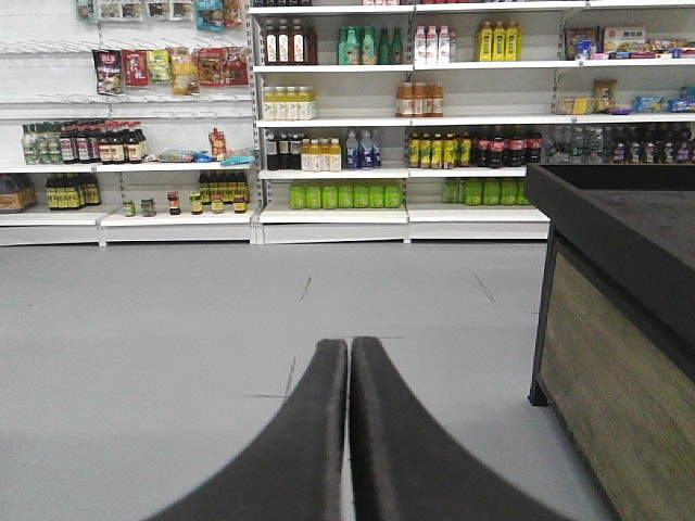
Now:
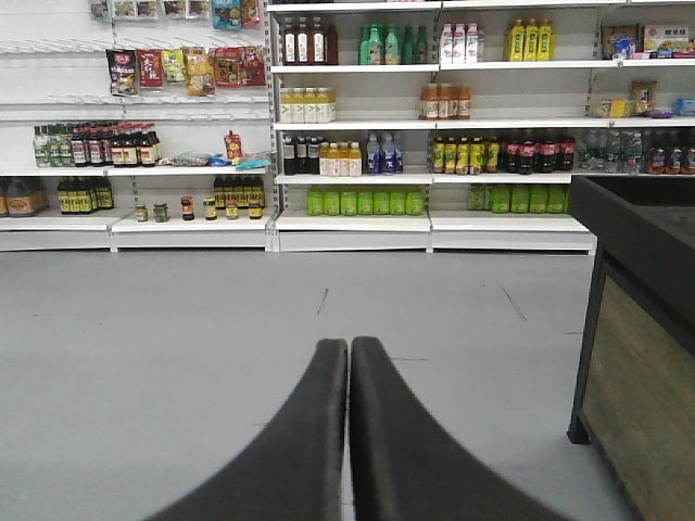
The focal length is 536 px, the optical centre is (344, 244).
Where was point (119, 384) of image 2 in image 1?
[116, 364]
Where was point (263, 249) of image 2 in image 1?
[248, 241]
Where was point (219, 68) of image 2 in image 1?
[203, 68]
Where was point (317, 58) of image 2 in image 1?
[297, 58]
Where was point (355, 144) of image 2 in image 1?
[335, 141]
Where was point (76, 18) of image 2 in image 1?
[62, 20]
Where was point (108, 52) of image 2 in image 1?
[94, 52]
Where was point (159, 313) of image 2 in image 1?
[150, 301]
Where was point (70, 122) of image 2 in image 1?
[57, 120]
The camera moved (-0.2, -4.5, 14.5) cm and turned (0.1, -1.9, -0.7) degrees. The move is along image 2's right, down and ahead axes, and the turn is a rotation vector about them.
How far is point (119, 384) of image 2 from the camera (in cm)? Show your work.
Same point in image 1: (116, 364)
Lens distortion: small
Corrected for the turn = (116, 364) rotated by (-0.1, 1.9, 0.7) degrees = (135, 361)
Disparity in y = 361 - 384 = -23 px
Pixels from centre = 361 - 244 = 117 px
Depth = (focal length × move down - pixels from centre × move ahead) / disparity = (536 × (-4.5) - 117 × 14.5) / (-23) = (-2412 - 1696.5) / (-23) = -4108.5 / (-23) = 178.6 cm
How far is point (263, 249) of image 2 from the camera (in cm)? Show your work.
Same point in image 1: (248, 241)
Lens distortion: small
Corrected for the turn = (248, 241) rotated by (-0.1, 1.9, 0.7) degrees = (266, 241)
Disparity in y = 241 - 249 = -8 px, too small to triangulate
Depth by eye ≈ 303.0 cm
